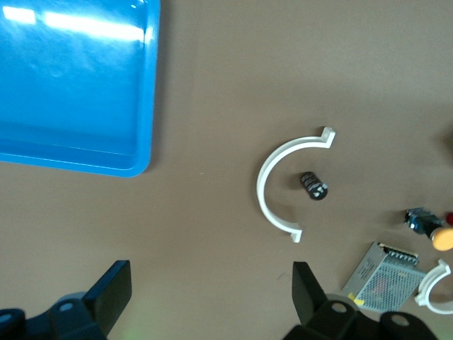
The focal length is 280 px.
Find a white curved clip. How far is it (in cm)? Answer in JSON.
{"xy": [323, 142], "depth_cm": 40.7}
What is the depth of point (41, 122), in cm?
39.6
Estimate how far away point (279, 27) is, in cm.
36.3
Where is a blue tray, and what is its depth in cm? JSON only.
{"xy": [79, 58], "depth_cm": 36.6}
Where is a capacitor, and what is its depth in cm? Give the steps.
Position in the image: (316, 189)
Edges: (301, 174), (324, 197)
Span in pixels = sqrt((324 - 301)^2 + (197 - 174)^2) = 33 px
Real span: about 5.1 cm
Depth = focal length * real span / span in pixels = 280 * 5.1 / 33 = 43.3 cm
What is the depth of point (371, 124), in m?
0.420
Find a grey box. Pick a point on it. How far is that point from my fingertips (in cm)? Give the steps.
Where the fingertips would meet: pixel (211, 276), depth: about 16.4 cm
Grey box: pixel (386, 278), depth: about 49.4 cm
Ahead = object depth - fingertip depth = 49.4 - 16.4 = 33.0 cm
Right of the fingertips: about 29.6 cm
Down from the fingertips: about 12.8 cm
Total distance = sqrt(ahead^2 + right^2 + down^2) = sqrt(33.0^2 + 29.6^2 + 12.8^2) = 46.1 cm
